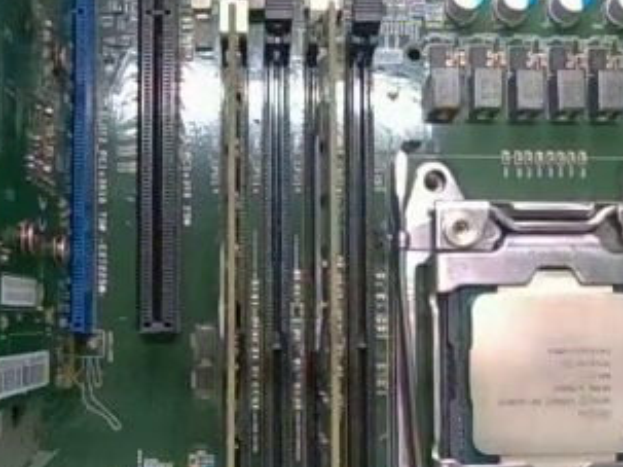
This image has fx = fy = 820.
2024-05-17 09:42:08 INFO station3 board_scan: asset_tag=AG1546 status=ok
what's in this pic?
A close-up from above of a green computer motherboard with expansion slots, memory slots and a processor held in a metal frame.
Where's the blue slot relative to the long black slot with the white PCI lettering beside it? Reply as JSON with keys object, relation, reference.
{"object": "blue slot", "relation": "left of", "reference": "long black slot"}
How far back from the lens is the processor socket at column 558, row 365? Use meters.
0.194 meters
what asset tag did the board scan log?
The logged asset tag is AG1546.
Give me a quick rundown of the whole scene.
The view looks down on a green circuit board, with a blue slot and a black slot on the left and a bank of long memory slots running down the middle. On the right, a processor with a silver metal lid sits in a metal retention frame, with a row of grey blocky components above it. The right side of the processor is cut off by the edge of the photo.
